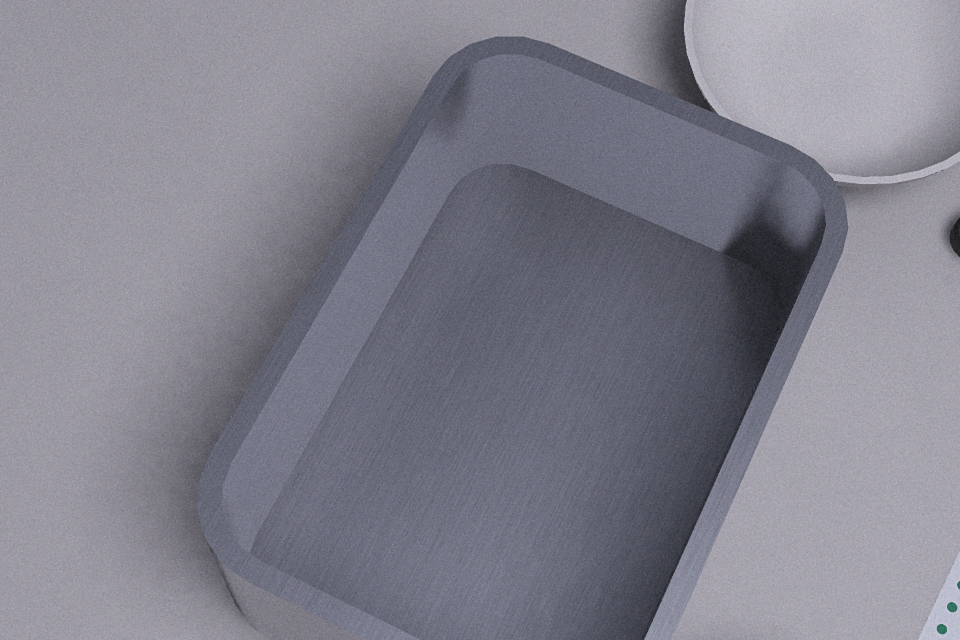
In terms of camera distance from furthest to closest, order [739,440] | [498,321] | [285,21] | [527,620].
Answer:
[285,21]
[498,321]
[527,620]
[739,440]

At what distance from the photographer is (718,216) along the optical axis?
586 mm

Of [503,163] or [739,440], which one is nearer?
[739,440]

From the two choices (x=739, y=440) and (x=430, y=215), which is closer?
(x=739, y=440)

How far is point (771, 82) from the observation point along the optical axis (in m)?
0.64

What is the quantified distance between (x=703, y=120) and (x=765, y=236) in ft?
0.20

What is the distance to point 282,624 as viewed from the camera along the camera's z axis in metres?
0.51

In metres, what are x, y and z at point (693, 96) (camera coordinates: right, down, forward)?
(0.084, -0.088, 0.639)

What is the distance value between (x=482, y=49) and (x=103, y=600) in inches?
8.97

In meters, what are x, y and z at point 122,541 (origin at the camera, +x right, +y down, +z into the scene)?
(-0.124, 0.077, 0.560)

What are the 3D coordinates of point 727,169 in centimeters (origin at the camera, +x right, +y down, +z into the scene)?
(8.5, -5.2, 55.7)

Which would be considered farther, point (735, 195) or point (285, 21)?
point (285, 21)

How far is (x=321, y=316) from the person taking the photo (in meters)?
0.52

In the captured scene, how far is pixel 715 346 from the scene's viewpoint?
23.31 inches

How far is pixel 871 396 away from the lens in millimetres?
589

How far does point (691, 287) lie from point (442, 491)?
0.12 meters

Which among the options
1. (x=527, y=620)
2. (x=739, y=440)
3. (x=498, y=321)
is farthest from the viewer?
(x=498, y=321)

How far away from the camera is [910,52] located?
645mm

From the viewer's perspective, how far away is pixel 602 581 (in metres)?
0.56

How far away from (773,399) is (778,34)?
0.20 m

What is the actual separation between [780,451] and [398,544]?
14.1 cm

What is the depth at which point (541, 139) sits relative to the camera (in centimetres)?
59.7

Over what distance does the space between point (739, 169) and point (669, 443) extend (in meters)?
0.10
